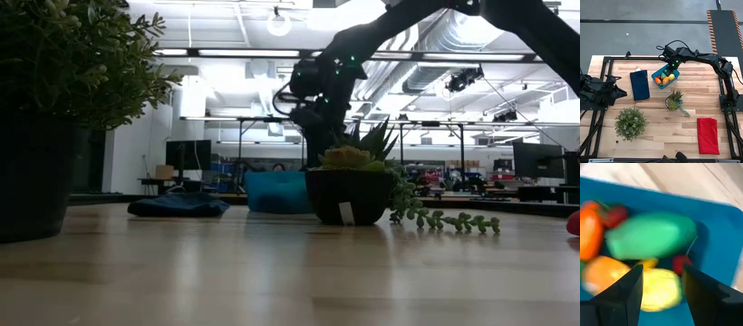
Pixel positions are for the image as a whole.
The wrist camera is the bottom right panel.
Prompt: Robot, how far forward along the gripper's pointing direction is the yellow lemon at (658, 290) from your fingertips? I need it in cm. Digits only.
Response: 2.3

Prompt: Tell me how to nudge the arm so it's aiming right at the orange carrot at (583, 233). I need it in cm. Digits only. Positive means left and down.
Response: +8.6, -1.0

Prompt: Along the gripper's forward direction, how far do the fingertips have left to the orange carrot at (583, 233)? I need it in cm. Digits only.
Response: 6.2

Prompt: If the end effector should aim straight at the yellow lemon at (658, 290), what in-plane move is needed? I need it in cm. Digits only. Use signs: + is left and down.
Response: +0.3, +3.7

